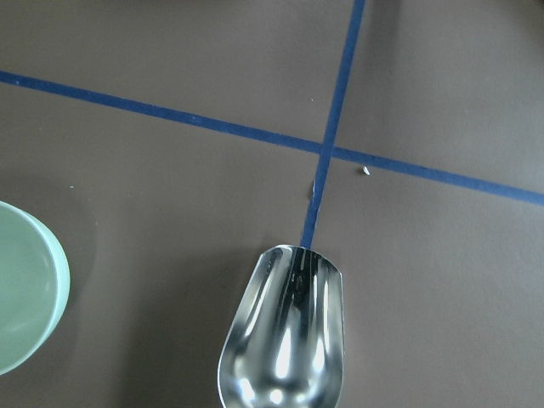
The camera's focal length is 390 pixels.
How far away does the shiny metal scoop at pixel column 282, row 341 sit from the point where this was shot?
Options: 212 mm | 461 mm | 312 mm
312 mm
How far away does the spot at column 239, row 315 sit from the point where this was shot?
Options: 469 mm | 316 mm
316 mm
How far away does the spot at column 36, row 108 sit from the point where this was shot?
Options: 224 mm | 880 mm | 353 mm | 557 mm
353 mm
